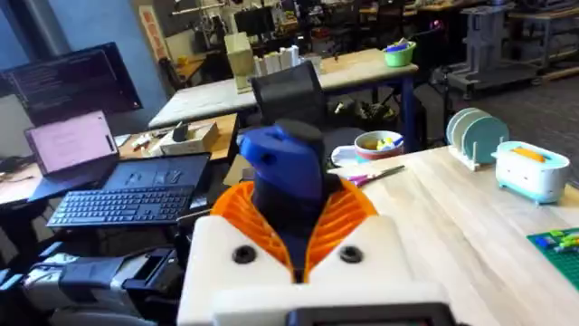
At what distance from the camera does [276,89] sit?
2.033m

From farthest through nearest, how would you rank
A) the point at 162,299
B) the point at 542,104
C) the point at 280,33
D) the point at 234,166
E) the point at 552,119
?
1. the point at 280,33
2. the point at 542,104
3. the point at 552,119
4. the point at 234,166
5. the point at 162,299

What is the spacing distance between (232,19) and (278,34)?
556 mm

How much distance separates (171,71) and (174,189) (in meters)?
2.321

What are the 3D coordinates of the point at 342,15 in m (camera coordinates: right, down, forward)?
(0.656, -1.905, 4.415)

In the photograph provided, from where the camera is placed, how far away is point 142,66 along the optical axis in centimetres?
265.5

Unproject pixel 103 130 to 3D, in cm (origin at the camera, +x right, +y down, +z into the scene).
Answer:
(-91.1, -13.3, 158.9)

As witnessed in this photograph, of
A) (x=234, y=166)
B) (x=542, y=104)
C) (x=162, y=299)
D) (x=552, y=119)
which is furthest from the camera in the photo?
(x=542, y=104)

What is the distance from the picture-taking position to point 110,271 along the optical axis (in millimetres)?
372

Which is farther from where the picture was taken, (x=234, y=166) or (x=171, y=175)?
(x=234, y=166)

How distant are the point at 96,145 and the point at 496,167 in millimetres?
1635

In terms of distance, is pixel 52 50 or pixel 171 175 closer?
pixel 171 175

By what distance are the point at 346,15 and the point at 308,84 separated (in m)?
2.840

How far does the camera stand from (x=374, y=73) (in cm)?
216.7

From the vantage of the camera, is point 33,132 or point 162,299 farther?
point 33,132

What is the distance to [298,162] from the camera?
0.151 meters

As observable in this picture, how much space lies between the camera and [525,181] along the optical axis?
0.680 metres

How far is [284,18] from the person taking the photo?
4.026 meters

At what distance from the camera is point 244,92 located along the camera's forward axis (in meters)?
2.264

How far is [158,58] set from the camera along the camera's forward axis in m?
2.848

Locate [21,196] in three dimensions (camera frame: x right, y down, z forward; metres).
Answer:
(-1.150, 0.163, 1.397)

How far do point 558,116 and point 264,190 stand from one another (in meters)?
3.342

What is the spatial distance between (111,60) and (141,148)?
451 mm
